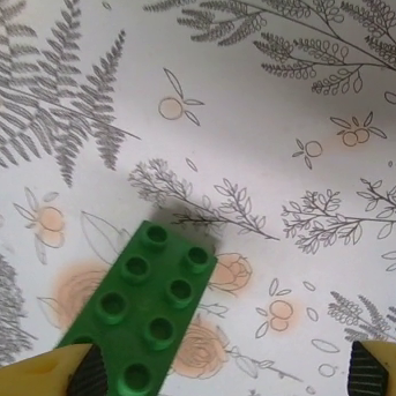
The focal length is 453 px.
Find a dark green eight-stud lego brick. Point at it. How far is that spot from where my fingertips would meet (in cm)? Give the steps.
Where the fingertips would meet: pixel (228, 363), depth ~ 9.3 cm
Dark green eight-stud lego brick: pixel (138, 324), depth ~ 12.9 cm
Ahead = object depth - fingertip depth = 12.9 - 9.3 = 3.6 cm
Right of the fingertips ~ -2.5 cm
Down from the fingertips ~ 0.3 cm
Distance = sqrt(ahead**2 + right**2 + down**2) = sqrt(3.6**2 + (-2.5)**2 + 0.3**2) = 4.4 cm
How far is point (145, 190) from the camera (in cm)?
17.0
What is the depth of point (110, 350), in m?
0.121
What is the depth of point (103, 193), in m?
0.173
